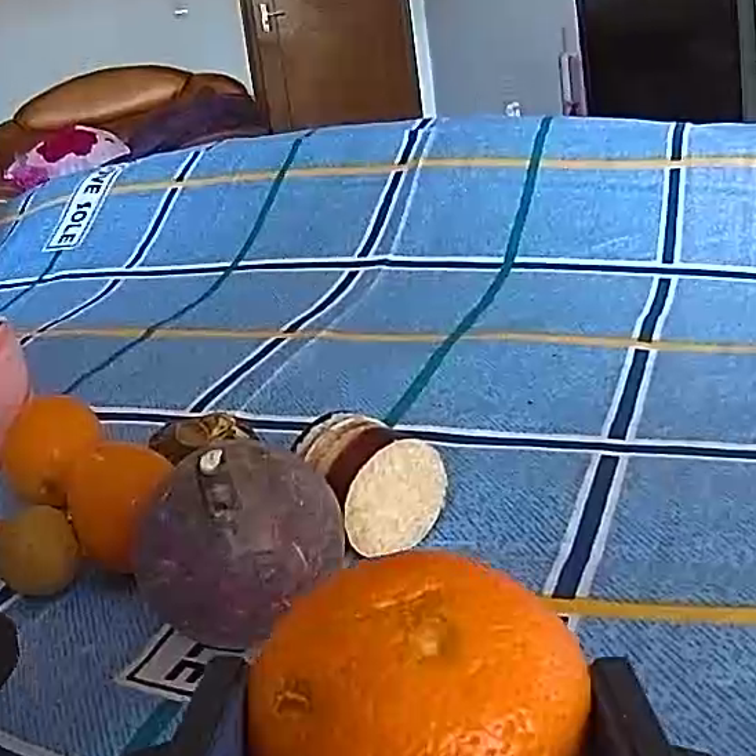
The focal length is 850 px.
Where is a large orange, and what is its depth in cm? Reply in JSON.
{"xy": [421, 689], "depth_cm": 9.7}
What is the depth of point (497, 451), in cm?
26.5
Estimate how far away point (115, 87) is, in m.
3.529
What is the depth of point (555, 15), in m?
2.558
